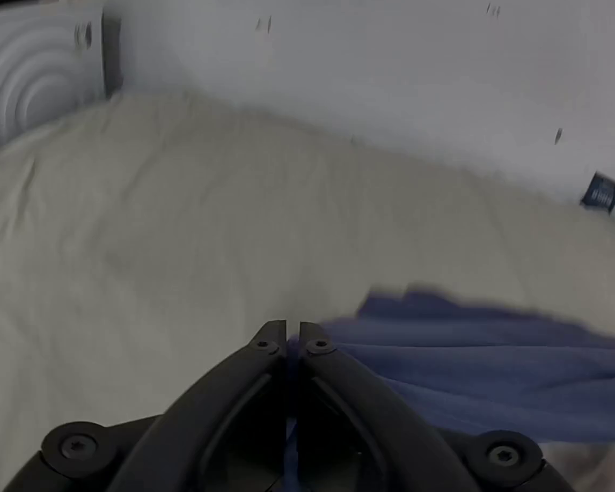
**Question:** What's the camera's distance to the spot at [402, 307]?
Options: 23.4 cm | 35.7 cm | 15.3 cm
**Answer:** 35.7 cm

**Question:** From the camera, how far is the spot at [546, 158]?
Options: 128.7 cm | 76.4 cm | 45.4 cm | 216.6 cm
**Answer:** 76.4 cm

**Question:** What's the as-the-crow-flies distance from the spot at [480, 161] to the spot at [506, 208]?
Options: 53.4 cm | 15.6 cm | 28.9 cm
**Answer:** 28.9 cm

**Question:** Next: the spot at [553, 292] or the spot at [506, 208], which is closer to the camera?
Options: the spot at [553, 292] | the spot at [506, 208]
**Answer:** the spot at [553, 292]

